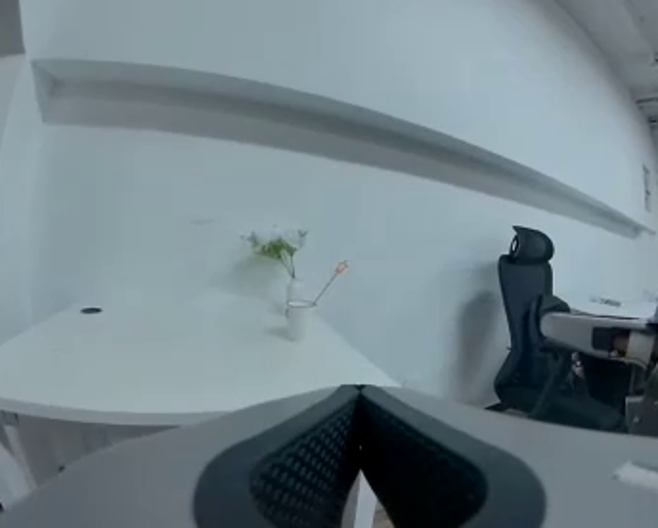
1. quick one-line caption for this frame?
A gripper points toward a white desk with a flower vase and a white cup holding a thin stick, with a black office chair off to the right.
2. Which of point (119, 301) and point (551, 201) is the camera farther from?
point (551, 201)
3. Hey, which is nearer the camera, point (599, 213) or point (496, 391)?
point (496, 391)
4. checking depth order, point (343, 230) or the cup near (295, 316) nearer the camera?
cup near (295, 316)
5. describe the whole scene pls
A white desk stands against a white wall with a long recessed ledge, and on it are a white vase of pale flowers with green leaves and a white cup with a thin orange-tipped stick in it. A black office chair with a headrest is on the right, near another pale work surface with some equipment. The dark textured gripper fingers are at the bottom of the view.
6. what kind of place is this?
an office-like room with white walls
